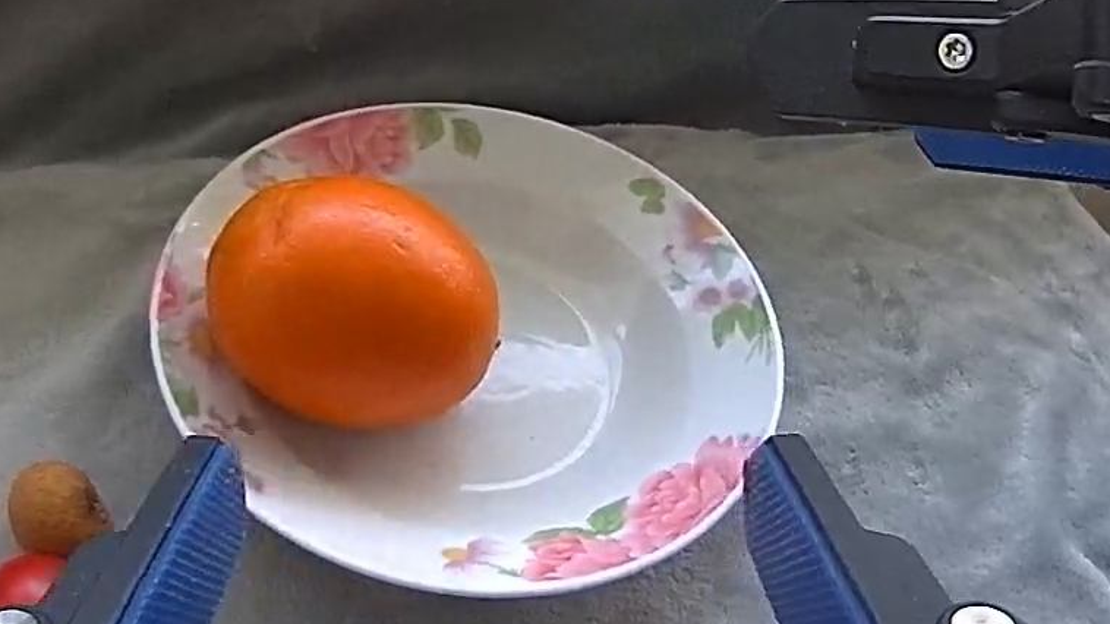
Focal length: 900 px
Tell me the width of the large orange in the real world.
2.8 inches
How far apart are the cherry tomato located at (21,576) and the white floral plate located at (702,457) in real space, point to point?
6.7 inches
